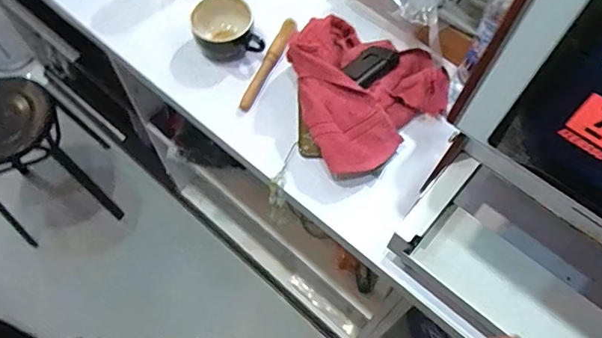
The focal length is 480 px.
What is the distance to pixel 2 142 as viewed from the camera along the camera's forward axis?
119.2 cm

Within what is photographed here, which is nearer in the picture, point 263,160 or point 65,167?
point 263,160

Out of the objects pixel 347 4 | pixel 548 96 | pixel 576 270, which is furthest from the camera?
pixel 347 4

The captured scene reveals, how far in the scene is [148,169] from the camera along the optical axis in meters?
1.688

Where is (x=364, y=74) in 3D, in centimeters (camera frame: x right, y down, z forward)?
(8.9, -13.2, 67.0)

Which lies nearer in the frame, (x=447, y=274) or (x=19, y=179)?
(x=447, y=274)

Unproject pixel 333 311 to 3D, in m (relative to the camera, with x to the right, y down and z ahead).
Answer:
(0.088, 0.391, 1.311)

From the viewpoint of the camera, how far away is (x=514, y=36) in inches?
11.45

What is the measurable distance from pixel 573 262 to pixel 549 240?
0.038 m

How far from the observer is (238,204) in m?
1.124

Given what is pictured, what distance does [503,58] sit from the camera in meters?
0.303

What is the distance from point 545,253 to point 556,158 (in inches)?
13.86

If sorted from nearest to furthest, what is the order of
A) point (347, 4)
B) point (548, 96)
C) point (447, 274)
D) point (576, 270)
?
point (548, 96)
point (447, 274)
point (576, 270)
point (347, 4)

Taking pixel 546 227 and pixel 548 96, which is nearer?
pixel 548 96

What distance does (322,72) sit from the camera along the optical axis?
0.634 meters

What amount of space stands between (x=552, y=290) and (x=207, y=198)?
1.136 m

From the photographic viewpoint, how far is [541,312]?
0.515 m

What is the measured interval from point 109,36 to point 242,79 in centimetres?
27.8

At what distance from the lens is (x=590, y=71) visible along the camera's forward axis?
0.272 meters

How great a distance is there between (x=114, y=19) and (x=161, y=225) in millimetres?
980

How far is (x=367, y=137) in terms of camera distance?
25.51 inches

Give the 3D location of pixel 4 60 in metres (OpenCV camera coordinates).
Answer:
(-1.184, -0.434, 1.911)

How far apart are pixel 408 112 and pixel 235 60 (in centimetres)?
27.8
